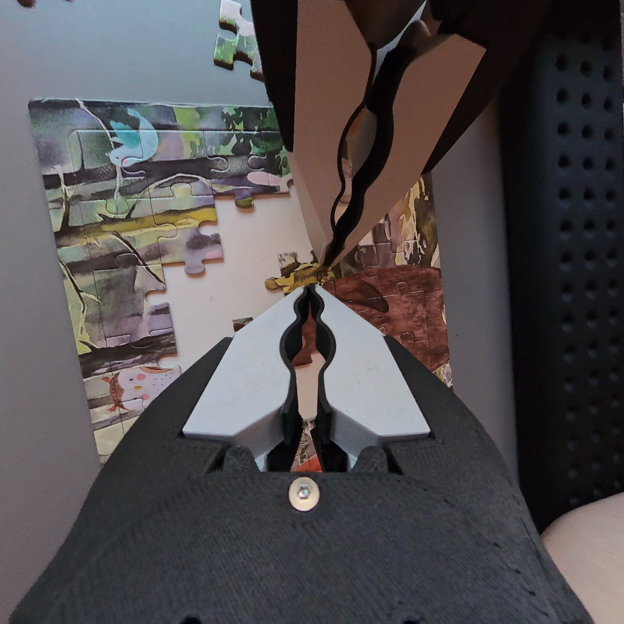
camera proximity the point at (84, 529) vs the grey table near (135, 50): The point at (84, 529).
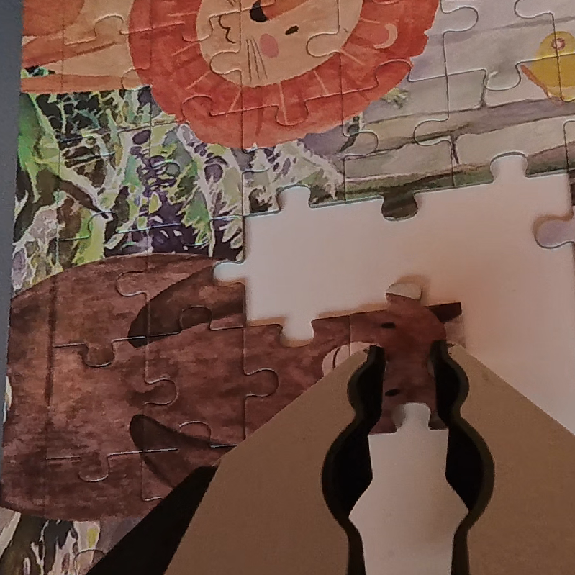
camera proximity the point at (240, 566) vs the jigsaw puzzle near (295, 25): The point at (240, 566).
